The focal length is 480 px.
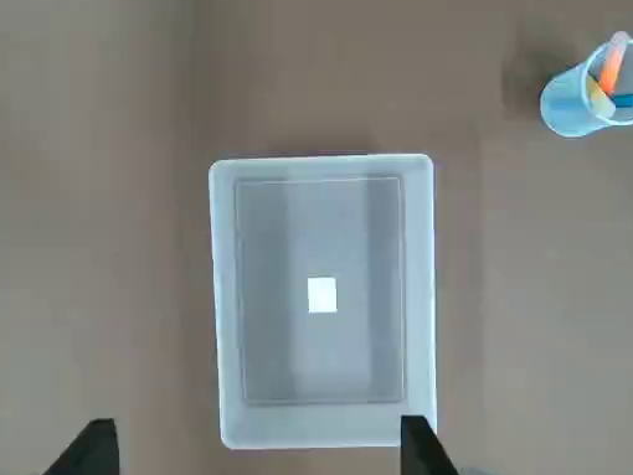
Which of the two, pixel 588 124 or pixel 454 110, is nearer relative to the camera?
pixel 588 124

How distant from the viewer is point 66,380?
24.19 inches

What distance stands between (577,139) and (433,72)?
0.20 metres

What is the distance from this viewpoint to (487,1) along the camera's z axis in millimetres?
613

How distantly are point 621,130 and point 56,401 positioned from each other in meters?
0.81

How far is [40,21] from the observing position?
1.967ft

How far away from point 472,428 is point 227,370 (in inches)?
13.00

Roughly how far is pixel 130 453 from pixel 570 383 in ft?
1.92

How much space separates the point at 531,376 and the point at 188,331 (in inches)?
17.68

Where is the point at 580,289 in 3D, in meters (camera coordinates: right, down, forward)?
(0.335, 0.067, 0.626)

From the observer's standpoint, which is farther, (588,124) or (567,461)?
(567,461)

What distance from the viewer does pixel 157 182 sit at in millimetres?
609

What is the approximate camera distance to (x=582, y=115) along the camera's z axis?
549 mm

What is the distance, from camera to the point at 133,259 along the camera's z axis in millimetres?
612

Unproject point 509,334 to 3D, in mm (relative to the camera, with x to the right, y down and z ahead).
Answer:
(247, 125, 626)

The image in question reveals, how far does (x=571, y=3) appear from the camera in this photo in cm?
61.5

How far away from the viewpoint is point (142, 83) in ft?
1.99

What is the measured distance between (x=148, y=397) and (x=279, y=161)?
36.1 cm

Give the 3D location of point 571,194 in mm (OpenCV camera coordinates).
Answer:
(320, -54, 622)

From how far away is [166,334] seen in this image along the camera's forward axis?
24.25 inches
